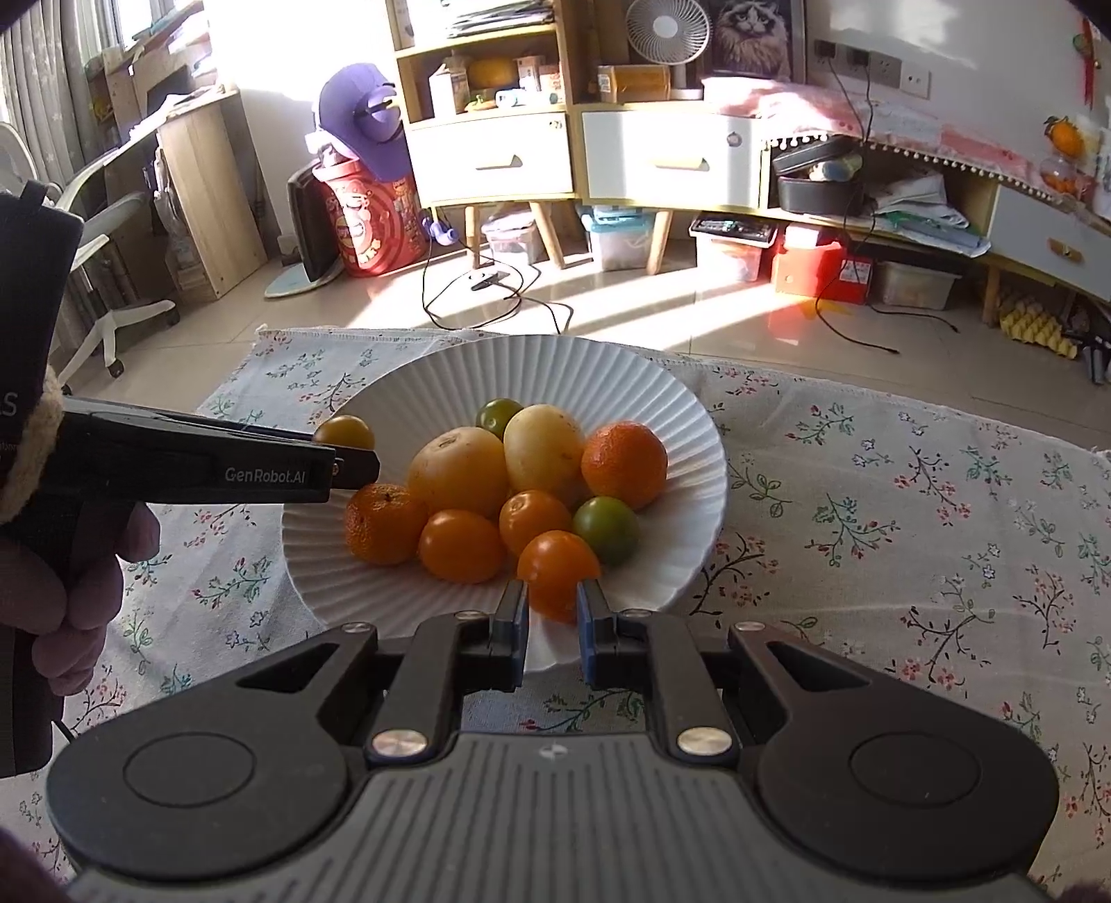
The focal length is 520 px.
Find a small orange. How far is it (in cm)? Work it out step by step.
Location: (557, 570)
Opposite edges: (535, 611), (576, 535)
Size in pixels = √((576 - 535)² + (611 - 535)²) = 86 px
Real size ≈ 3.1 cm
Distance = focal length × real size / size in pixels = 520 × 3.1 / 86 = 18.7 cm
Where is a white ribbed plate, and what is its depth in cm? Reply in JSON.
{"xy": [445, 376], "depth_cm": 30.2}
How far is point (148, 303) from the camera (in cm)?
137.6
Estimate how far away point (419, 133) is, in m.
0.95
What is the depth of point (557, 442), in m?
0.23
